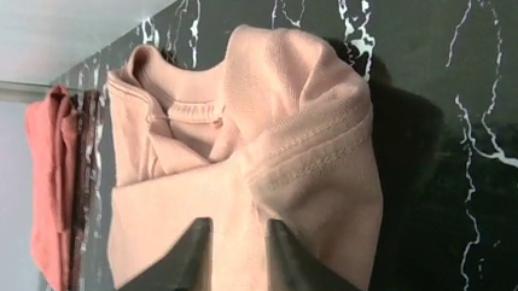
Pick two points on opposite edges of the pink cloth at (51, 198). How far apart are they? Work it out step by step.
True size ≈ 23.7 cm
Endpoints: (51, 89), (51, 286)
Apparent size = 286 - 89 = 197 px
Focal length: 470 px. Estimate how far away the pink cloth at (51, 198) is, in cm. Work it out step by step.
Depth = focal length · true size / apparent size = 470 · 23.7 / 197 = 56.5 cm
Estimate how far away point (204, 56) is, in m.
0.247
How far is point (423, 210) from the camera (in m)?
0.124
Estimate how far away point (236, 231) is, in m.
0.189
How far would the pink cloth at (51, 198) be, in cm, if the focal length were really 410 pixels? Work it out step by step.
Depth = focal length · true size / apparent size = 410 · 23.7 / 197 = 49.3 cm
